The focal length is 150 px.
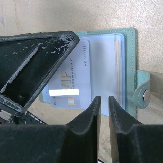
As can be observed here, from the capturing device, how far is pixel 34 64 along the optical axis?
0.137 metres

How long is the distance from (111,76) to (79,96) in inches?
2.00

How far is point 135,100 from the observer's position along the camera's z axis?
0.136 m

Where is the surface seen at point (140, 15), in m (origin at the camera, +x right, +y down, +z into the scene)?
(0.053, -0.059, 0.126)

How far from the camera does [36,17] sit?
0.225m

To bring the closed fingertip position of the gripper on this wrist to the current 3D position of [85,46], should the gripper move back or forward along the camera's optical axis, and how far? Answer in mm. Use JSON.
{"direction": "forward", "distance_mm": 20}

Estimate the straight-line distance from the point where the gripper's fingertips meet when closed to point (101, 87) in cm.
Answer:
2.7

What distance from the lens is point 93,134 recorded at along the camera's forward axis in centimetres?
7.6

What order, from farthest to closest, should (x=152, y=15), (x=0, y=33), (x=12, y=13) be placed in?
1. (x=0, y=33)
2. (x=12, y=13)
3. (x=152, y=15)

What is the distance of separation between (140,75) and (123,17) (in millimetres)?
58

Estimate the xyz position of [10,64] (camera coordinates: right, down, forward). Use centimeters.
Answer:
(-5.9, -1.4, 13.5)

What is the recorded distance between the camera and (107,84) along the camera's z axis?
6.57 inches

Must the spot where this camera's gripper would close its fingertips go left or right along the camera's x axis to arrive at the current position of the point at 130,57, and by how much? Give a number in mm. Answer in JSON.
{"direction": "right", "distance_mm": 25}

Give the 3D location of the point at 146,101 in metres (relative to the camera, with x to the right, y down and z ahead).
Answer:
(0.063, 0.019, 0.135)

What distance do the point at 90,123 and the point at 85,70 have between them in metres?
0.102

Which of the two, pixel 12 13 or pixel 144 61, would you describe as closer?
pixel 144 61

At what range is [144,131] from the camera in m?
0.032

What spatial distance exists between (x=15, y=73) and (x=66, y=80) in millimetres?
61

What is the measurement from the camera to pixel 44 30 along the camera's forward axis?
221mm

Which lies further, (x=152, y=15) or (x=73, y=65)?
(x=73, y=65)

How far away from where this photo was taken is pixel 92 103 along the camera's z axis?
4.74 inches

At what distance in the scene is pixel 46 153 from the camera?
0.106ft

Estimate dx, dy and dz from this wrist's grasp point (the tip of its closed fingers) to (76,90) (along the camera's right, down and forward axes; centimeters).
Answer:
(-2.9, -0.6, 3.8)

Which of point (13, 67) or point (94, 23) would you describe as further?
point (94, 23)

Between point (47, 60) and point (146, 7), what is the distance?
3.87 inches

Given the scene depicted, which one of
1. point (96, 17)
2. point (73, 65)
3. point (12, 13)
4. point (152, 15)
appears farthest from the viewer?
point (12, 13)
